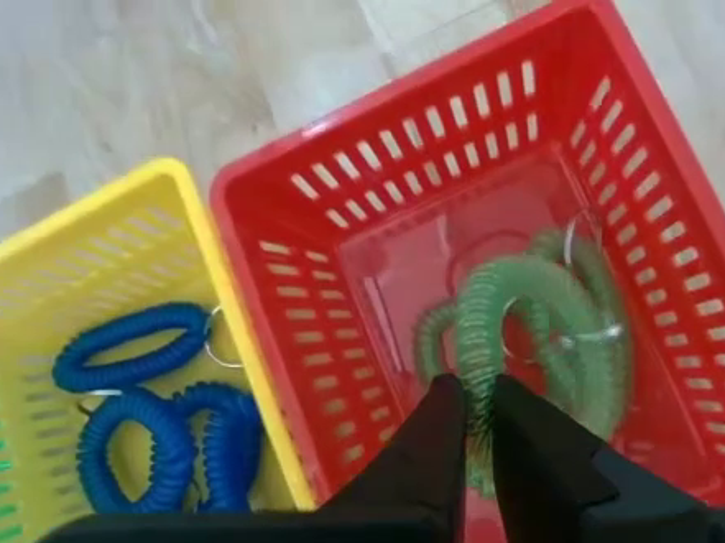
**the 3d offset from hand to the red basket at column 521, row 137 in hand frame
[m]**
Right by 0.021 m, then up by 0.047 m, then forward by 0.079 m.

